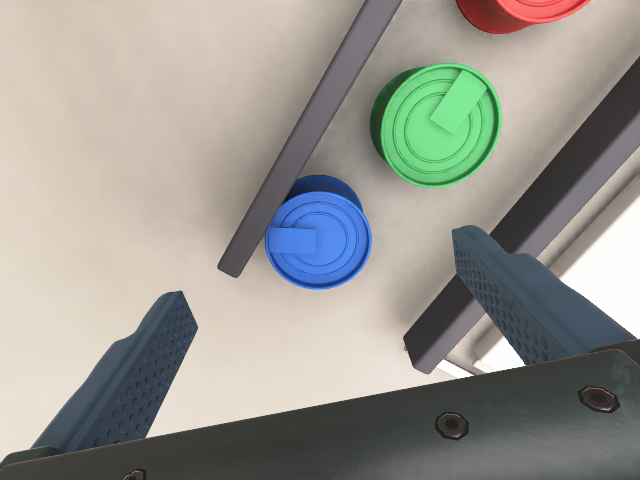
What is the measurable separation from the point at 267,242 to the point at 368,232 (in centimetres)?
5.0

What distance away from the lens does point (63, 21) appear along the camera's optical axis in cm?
17.6

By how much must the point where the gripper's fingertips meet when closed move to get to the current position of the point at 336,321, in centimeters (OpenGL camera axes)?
(1.2, -3.7, -9.3)

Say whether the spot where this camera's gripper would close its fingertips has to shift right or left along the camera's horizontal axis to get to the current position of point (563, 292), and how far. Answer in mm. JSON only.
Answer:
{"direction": "right", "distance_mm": 63}

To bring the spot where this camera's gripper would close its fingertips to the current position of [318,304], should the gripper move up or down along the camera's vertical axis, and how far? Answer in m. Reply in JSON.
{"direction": "down", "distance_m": 0.025}

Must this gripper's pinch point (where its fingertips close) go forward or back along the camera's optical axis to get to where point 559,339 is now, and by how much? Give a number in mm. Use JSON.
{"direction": "back", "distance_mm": 71}

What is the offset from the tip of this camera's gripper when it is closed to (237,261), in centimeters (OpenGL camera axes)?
(-3.9, 0.6, -2.6)

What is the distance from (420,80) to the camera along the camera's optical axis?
0.159m

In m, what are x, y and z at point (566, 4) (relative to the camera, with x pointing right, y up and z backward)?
(0.099, 0.095, -0.148)

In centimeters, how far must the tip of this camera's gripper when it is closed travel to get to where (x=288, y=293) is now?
8.8

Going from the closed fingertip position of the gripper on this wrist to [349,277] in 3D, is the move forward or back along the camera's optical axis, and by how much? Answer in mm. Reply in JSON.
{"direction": "forward", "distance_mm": 40}

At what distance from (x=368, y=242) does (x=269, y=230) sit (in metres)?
0.050

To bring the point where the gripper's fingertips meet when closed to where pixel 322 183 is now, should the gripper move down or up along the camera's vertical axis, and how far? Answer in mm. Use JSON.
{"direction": "up", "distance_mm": 46}

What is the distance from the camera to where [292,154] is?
15.9cm

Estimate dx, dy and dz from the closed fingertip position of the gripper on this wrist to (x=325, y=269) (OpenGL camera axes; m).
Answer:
(0.004, 0.001, -0.042)

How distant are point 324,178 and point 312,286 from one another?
0.059 m

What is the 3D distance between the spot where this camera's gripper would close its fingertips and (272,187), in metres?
0.047

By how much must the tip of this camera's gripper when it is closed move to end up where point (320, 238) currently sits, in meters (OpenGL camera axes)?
(0.001, 0.018, -0.035)

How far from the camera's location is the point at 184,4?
0.174 metres

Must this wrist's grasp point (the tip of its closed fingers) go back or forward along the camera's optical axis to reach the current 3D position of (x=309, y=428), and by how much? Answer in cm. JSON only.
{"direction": "back", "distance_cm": 9.2}
